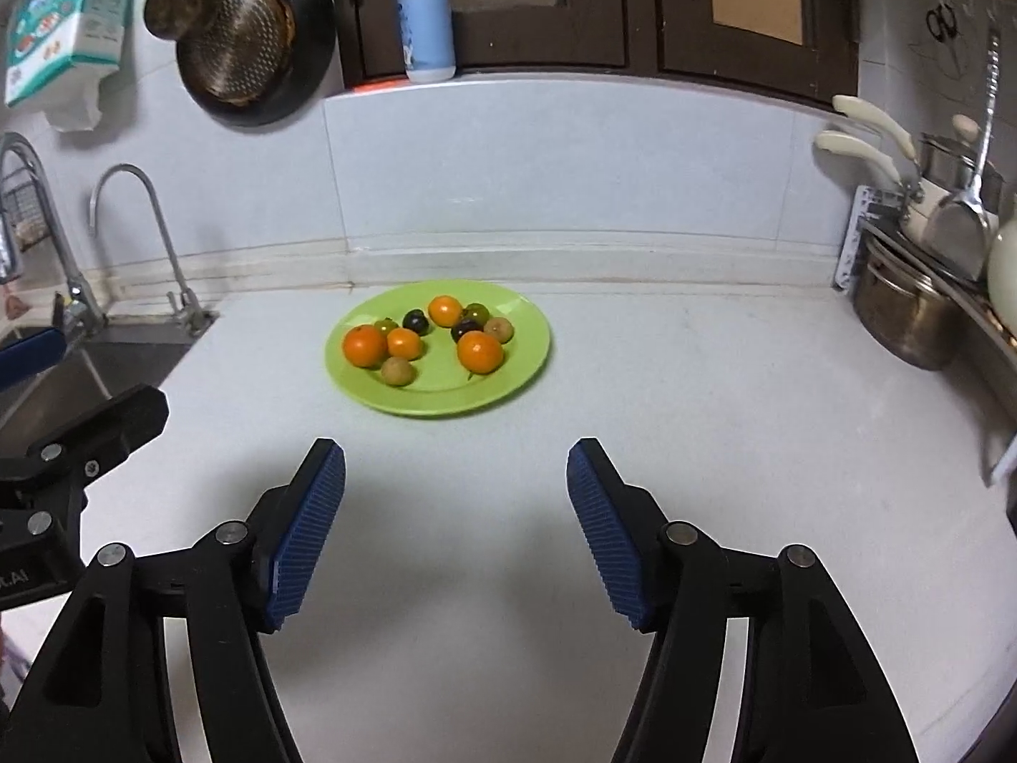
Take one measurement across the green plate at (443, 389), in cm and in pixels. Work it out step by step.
Real span ≈ 21.6 cm
Opposite edges: (325, 351), (549, 345)
Apparent span = √((549 - 325)² + (351 - 345)²) = 224 px
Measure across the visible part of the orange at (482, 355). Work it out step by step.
Real span ≈ 4.1 cm
Opposite edges: (463, 335), (496, 369)
Apparent span = √((496 - 463)² + (369 - 335)²) = 47 px
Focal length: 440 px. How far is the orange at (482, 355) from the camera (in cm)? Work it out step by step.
Distance from the camera = focal length · real span / apparent span = 440 · 4.1 / 47 = 38.4 cm
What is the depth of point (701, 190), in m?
0.465
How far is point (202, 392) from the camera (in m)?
0.411
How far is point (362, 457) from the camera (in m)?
0.332
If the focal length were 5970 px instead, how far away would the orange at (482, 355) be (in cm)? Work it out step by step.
Distance from the camera = focal length · real span / apparent span = 5970 · 4.1 / 47 = 520.8 cm
